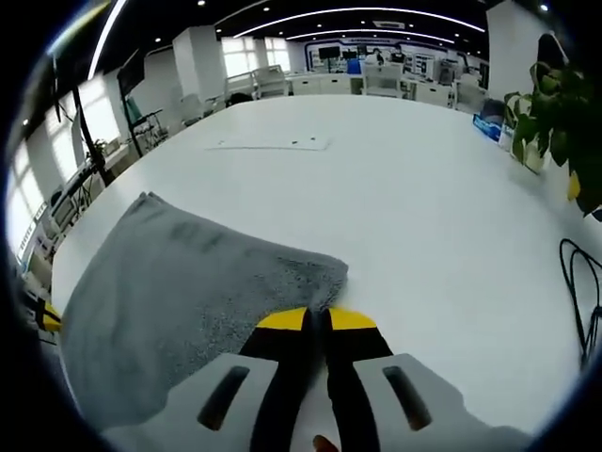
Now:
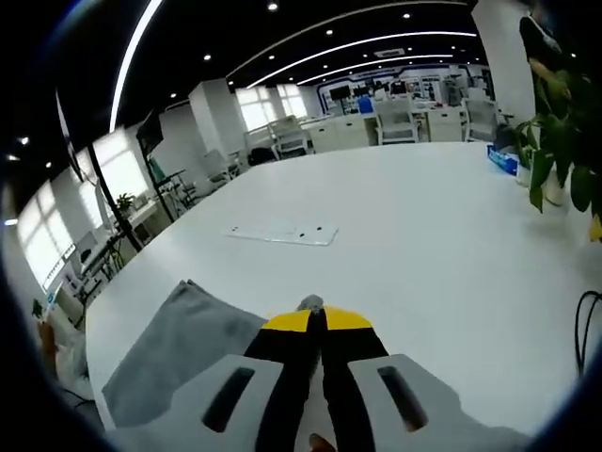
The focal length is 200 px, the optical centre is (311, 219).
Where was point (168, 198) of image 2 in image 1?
[142, 140]
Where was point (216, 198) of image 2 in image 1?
[199, 126]
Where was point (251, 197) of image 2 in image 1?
[236, 122]
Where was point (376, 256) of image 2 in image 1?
[372, 160]
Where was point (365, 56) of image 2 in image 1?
[362, 22]
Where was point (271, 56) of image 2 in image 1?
[265, 8]
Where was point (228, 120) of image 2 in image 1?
[209, 66]
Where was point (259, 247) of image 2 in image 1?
[248, 153]
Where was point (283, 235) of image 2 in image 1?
[274, 143]
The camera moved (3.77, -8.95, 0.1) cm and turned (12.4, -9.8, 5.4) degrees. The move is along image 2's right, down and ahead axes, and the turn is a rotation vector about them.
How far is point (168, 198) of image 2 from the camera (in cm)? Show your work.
Match in image 1: (142, 140)
Lens distortion: too large to triangulate
Depth by eye ≈ 191.6 cm
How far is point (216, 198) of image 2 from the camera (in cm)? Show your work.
Match in image 1: (199, 126)
Lens distortion: too large to triangulate
Depth by eye ≈ 80.3 cm
